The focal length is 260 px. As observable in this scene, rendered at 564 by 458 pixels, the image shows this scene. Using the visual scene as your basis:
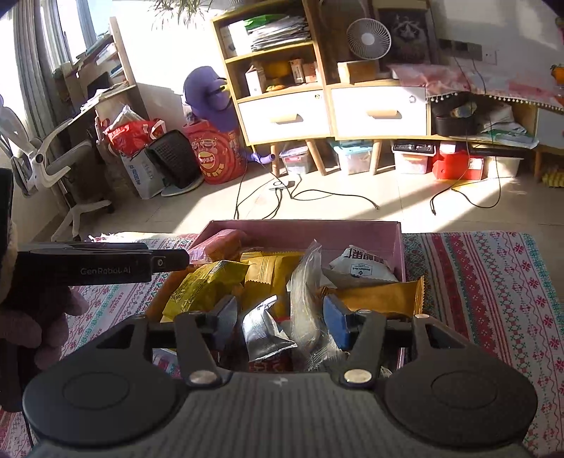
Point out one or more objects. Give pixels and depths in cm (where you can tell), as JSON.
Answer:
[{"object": "clear bag", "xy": [307, 299]}, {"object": "box", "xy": [303, 229], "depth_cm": 32.3}, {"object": "silver packet", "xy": [264, 331], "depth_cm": 18.9}, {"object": "office chair", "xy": [42, 159]}, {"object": "orange bar", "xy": [377, 296], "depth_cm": 20.2}]

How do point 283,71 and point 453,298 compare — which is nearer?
point 453,298

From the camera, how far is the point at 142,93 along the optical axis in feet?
4.391

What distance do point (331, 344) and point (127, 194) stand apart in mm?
1761

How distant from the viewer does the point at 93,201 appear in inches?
57.61

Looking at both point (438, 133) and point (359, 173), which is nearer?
point (438, 133)

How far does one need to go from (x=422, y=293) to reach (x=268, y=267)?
0.146 meters

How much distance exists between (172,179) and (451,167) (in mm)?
1363

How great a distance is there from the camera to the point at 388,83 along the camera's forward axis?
782 millimetres

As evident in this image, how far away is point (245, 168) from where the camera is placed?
134.5cm

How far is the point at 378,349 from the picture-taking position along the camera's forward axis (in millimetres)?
67

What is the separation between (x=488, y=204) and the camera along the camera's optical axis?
2.522 ft

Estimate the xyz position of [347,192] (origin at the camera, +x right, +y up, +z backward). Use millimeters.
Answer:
(274, 190, -1026)

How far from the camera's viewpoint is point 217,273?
8.85 inches

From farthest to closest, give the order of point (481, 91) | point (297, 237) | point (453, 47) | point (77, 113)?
point (77, 113) → point (453, 47) → point (481, 91) → point (297, 237)

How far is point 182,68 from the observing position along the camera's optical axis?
1.167m

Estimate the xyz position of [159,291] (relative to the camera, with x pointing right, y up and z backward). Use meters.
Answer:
(-0.137, -0.059, -0.274)

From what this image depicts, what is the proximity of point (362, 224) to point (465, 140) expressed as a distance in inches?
35.17
